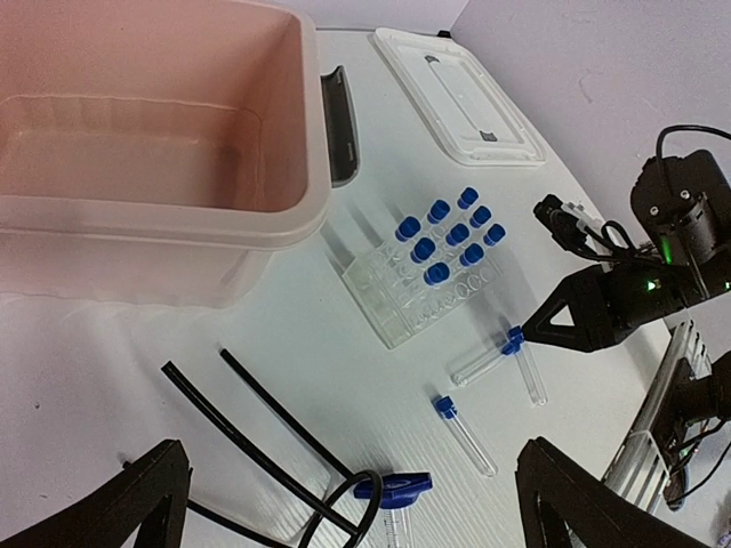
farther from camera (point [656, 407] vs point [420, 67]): point [420, 67]
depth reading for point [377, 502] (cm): 18
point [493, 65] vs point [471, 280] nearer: point [471, 280]
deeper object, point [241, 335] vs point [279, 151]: point [241, 335]
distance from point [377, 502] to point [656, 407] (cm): 46
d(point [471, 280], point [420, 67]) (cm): 38
